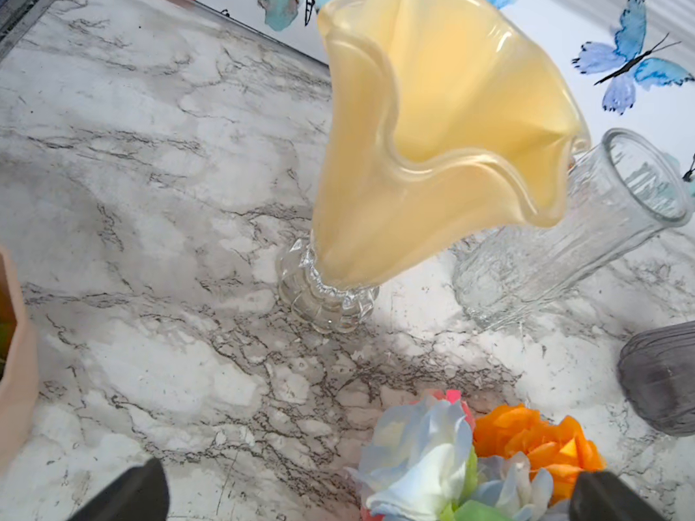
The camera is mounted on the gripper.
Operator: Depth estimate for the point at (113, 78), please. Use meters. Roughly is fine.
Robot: 0.40m
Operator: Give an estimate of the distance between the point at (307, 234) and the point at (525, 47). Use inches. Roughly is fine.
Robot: 9in
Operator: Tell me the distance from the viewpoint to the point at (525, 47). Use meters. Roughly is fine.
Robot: 0.24m
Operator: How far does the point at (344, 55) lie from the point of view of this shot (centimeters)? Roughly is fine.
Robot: 18cm
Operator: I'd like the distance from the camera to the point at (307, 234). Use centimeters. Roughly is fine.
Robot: 39cm
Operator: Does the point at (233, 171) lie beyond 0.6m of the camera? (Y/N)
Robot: N
